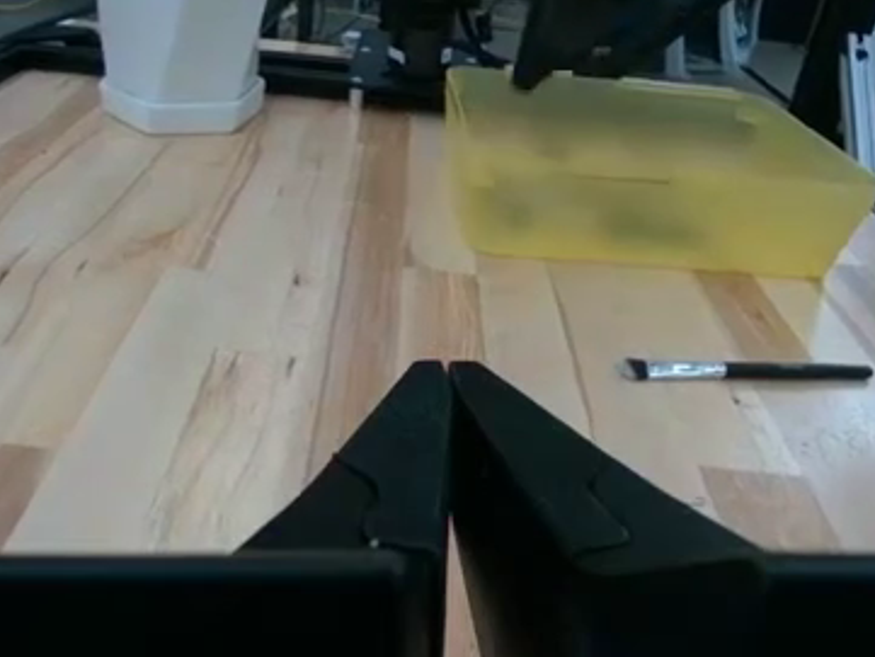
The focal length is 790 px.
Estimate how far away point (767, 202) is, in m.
0.47
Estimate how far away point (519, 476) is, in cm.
7.1
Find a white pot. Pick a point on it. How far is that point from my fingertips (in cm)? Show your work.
Where the fingertips would meet: pixel (456, 400), depth ≈ 11.0 cm
White pot: pixel (180, 1), depth ≈ 55.7 cm
Ahead = object depth - fingertip depth = 55.7 - 11.0 = 44.7 cm
Right of the fingertips ≈ -15.4 cm
Down from the fingertips ≈ -20.5 cm
Distance = √(ahead² + right² + down²) = √(44.7² + (-15.4)² + (-20.5)²) = 51.5 cm
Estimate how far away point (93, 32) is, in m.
0.77
